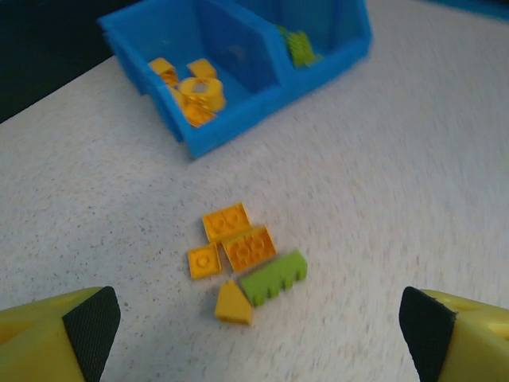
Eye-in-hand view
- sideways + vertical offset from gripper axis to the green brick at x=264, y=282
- Right 0.5 cm and down 13.1 cm.
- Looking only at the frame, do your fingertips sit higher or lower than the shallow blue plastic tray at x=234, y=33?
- Lower.
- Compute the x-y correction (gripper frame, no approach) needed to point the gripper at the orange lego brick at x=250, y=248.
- Left 0.9 cm and down 12.3 cm.
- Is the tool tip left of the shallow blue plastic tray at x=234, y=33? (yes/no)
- No.
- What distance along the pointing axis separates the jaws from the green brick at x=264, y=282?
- ~14.7 cm.
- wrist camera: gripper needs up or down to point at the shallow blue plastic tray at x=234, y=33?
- Up.
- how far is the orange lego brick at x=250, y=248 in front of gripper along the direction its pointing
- ~18.6 cm.
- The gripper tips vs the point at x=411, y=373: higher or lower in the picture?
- Higher.
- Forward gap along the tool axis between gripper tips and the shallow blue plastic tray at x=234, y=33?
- ~41.3 cm.
